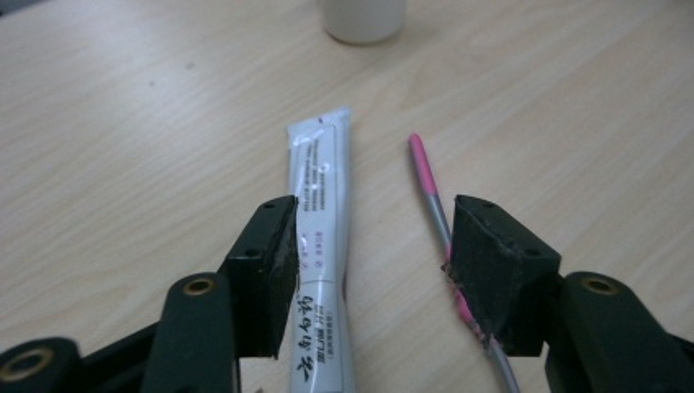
The segment joining pixel (x=157, y=154) and the tube near (x=319, y=246) has a length of 13.9 centimetres.
The range from the camera to the tube near (x=319, y=246) is 16.5 centimetres.
In the real scene, the toothbrush near (x=434, y=192) and pixel (x=264, y=282) are separated by 14.5 centimetres, point to point.
The distance between the camera and pixel (x=157, y=154) comes out to 23.1 centimetres.
Of pixel (x=450, y=205) and pixel (x=590, y=40), the one sitting further away is pixel (x=590, y=40).
